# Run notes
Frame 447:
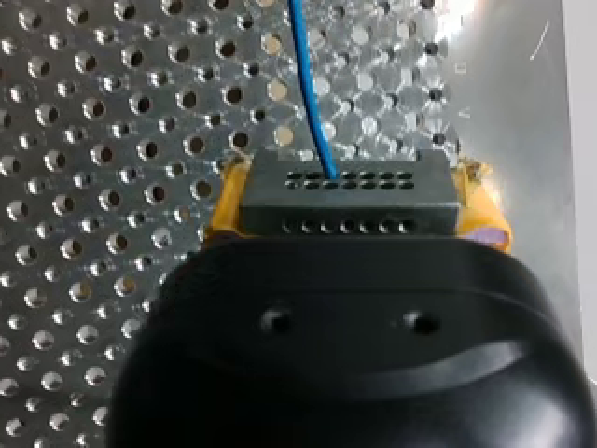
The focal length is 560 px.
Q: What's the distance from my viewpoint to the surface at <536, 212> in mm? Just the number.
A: 258
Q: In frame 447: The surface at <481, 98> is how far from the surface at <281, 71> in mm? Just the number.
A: 92
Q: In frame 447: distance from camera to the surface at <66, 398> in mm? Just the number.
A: 265
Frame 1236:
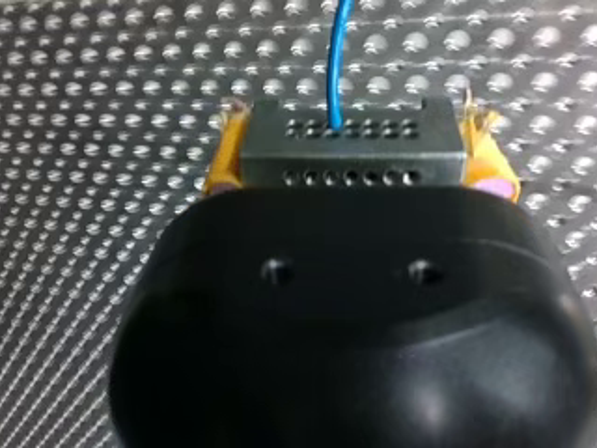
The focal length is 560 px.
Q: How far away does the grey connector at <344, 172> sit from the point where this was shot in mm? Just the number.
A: 103
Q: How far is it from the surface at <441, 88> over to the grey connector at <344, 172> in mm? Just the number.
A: 193
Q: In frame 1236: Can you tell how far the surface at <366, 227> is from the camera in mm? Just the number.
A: 78
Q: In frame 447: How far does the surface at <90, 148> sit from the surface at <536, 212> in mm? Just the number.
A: 205
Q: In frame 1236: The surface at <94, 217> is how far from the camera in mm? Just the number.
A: 401
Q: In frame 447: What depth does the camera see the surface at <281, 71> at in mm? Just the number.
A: 250
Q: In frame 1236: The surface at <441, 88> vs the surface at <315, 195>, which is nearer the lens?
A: surface at <315, 195>
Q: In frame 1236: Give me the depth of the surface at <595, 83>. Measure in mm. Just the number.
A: 248
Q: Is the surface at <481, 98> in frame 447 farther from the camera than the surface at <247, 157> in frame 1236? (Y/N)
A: Y
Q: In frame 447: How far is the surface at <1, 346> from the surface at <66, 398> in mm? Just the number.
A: 38
